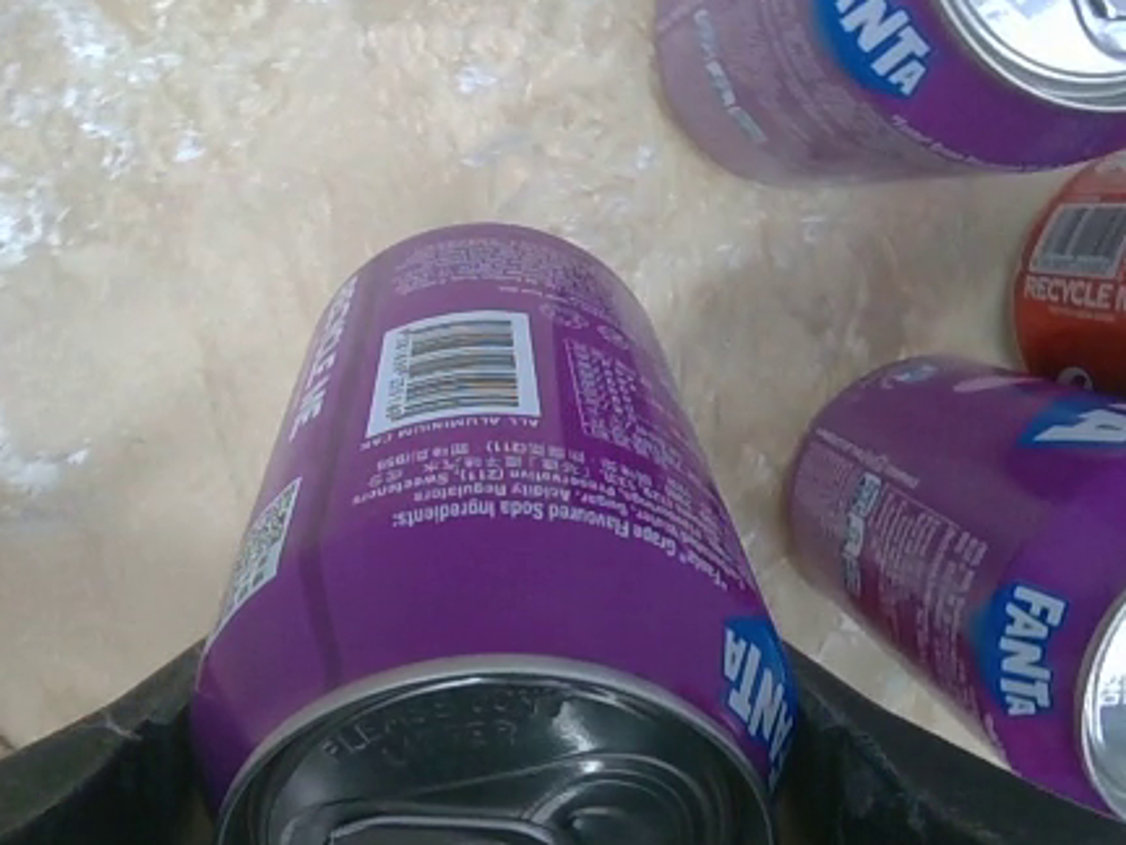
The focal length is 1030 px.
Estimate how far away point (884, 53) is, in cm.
12.5
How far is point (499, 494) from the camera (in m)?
0.11
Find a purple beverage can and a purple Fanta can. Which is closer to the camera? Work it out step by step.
Purple beverage can: pixel (493, 702), depth ≈ 9.2 cm
Purple Fanta can: pixel (840, 37), depth ≈ 12.8 cm
Comparison: 9.2 < 12.8
Closer: purple beverage can
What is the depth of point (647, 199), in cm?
22.8
